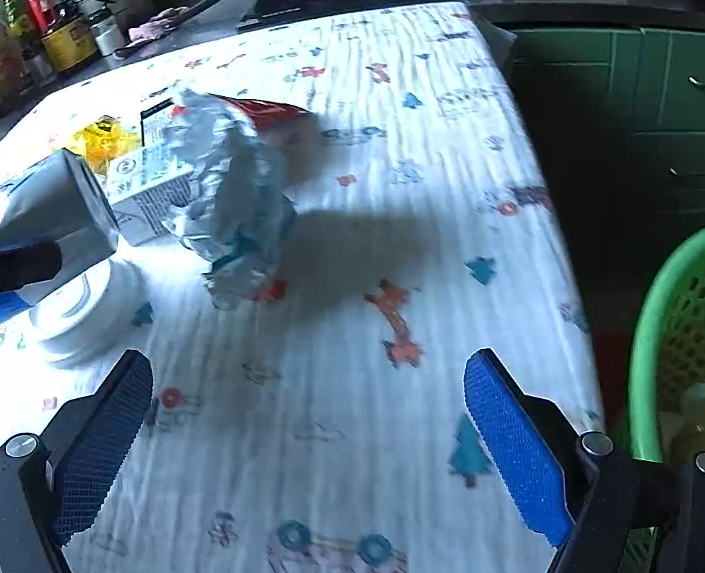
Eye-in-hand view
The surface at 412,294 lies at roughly 22.3 cm from the camera.
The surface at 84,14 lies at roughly 73.2 cm from the camera.
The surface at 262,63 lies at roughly 46.9 cm from the camera.
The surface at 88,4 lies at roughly 72.6 cm from the camera.
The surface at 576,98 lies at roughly 64.1 cm from the camera.
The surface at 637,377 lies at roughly 18.2 cm from the camera.
